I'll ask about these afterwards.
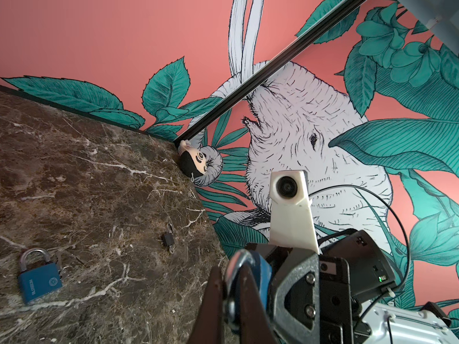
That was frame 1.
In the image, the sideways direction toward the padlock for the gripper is left.
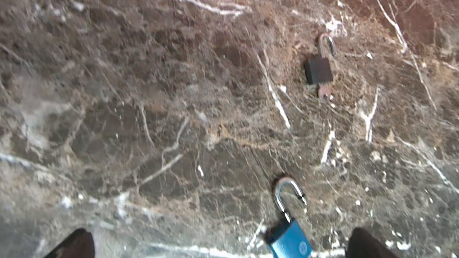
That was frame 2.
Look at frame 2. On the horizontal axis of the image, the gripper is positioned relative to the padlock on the left.
